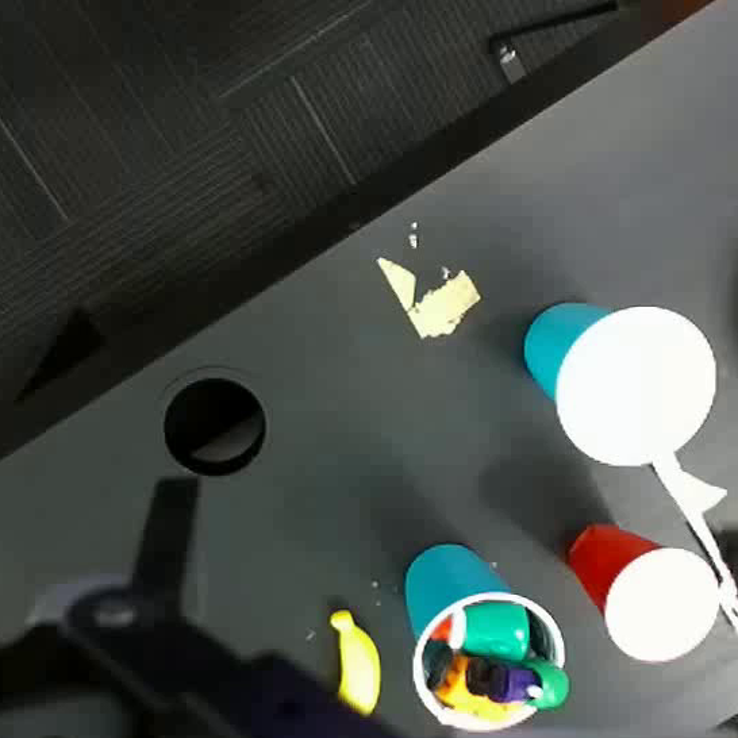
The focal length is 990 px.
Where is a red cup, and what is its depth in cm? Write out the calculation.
Location: (648, 584)
Edges: (620, 649), (656, 544)
Span in the image = √((656 - 620)² + (649 - 544)²) = 111 px
Real span ≈ 7.4 cm
Distance = focal length · real span / span in the image = 990 · 7.4 / 111 = 66.0 cm
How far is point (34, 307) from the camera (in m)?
1.44
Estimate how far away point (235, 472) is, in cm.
71.3
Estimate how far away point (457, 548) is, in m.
0.73
